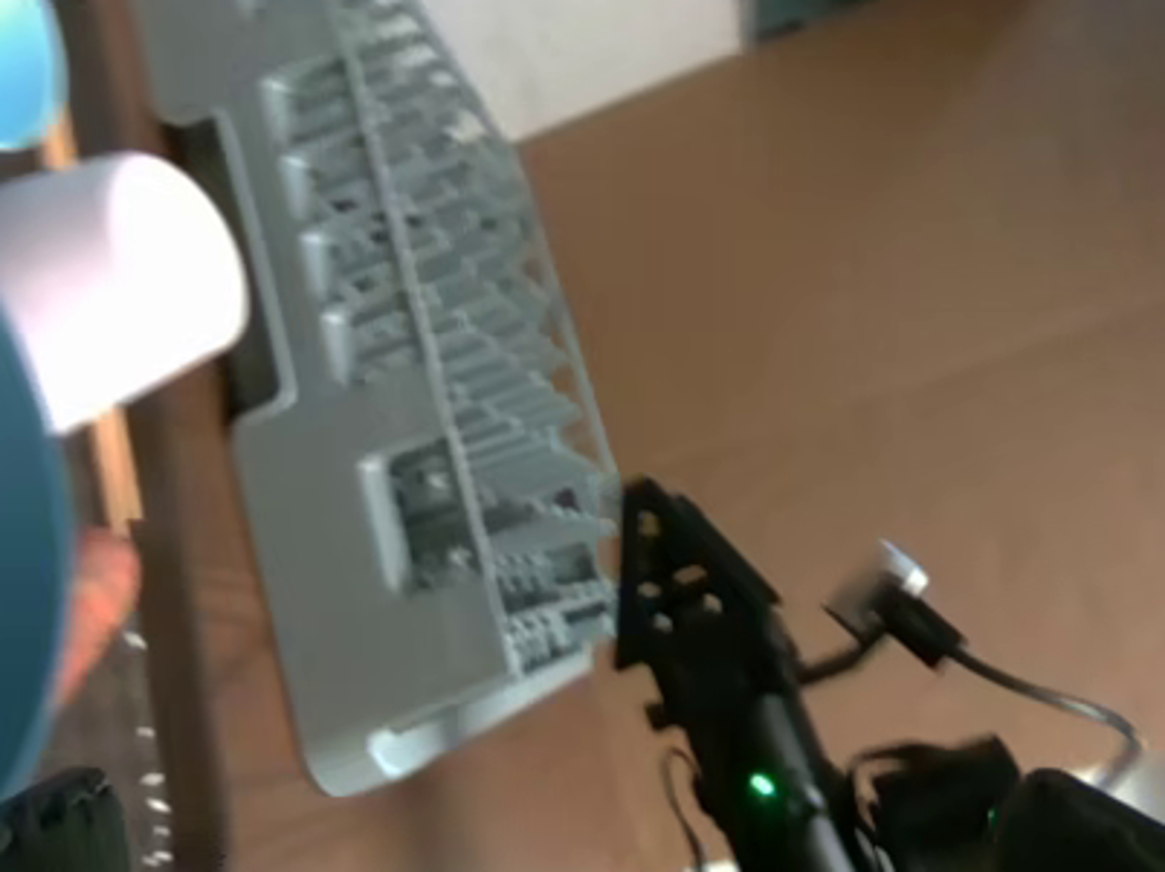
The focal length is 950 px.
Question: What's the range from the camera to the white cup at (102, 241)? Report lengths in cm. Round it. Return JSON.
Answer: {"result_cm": 23}

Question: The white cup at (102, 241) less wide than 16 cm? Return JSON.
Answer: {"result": true}

